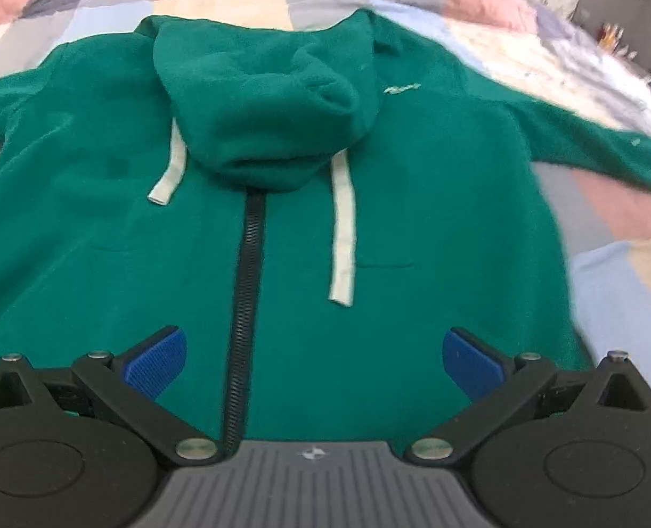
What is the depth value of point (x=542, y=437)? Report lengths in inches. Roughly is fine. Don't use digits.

two inches

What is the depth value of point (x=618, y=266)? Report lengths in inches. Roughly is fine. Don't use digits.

thirteen inches

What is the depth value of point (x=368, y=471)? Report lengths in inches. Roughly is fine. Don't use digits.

two inches

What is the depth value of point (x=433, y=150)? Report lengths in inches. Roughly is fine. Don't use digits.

thirteen inches

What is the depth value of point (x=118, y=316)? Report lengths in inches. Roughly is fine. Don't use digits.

eight inches

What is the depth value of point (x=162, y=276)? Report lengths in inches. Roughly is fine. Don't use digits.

nine inches

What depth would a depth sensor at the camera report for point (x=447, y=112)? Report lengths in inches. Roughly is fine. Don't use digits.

fourteen inches

